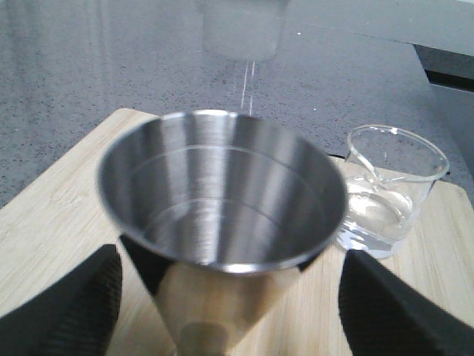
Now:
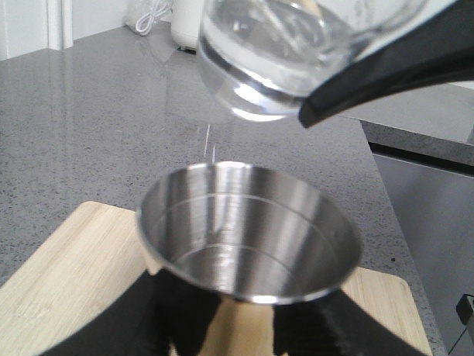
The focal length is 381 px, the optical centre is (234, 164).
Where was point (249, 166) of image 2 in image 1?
moved
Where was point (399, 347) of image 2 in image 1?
on the gripper
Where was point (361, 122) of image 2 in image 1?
[414, 46]
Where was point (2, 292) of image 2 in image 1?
[40, 180]
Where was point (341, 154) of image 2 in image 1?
[392, 76]
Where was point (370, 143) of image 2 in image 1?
[426, 70]
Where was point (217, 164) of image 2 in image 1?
moved
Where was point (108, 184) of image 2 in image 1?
[144, 99]
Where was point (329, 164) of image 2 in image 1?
[378, 85]
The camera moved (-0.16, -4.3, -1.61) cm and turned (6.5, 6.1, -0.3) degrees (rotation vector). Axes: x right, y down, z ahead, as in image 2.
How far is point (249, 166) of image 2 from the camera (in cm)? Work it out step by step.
Match in image 1: it moved, so can't triangulate
Depth ≈ 13.2 cm
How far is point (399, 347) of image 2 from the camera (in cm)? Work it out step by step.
Match in image 1: it moves with the camera, so can't triangulate
Depth ≈ 7.2 cm
